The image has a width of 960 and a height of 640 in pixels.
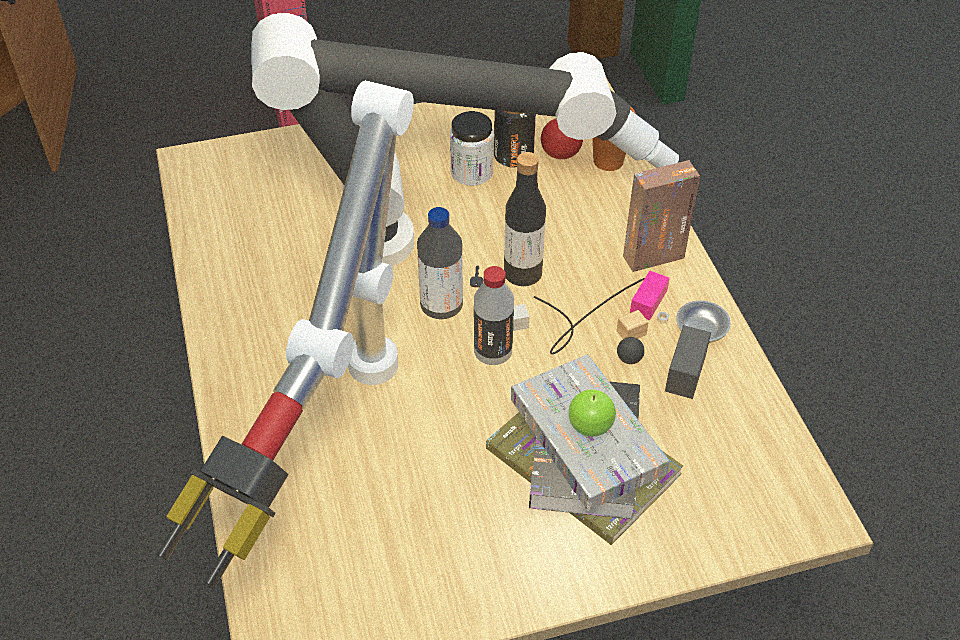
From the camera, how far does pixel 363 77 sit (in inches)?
62.56

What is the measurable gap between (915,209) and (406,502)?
1.83 m

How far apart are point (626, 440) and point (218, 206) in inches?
32.08

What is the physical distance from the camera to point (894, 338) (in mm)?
2588

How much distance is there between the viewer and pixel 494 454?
159.2cm

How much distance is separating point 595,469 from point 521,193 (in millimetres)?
429

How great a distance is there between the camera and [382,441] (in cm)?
160.7

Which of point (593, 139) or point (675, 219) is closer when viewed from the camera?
point (675, 219)

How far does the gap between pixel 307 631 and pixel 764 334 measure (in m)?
1.49

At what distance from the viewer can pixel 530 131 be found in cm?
192.7

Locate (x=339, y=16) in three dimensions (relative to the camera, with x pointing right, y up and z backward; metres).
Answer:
(-0.407, 0.880, -3.390)

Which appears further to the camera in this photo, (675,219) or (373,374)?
(675,219)

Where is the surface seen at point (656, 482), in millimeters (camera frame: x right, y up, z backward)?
(233, -214, -1541)

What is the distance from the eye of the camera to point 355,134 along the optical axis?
166.5 centimetres

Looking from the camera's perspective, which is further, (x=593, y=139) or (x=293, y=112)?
(x=593, y=139)

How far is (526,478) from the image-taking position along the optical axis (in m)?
1.56

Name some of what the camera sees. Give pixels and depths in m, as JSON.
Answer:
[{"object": "block", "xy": [650, 294], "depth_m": 1.748}]

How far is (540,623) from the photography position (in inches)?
56.28
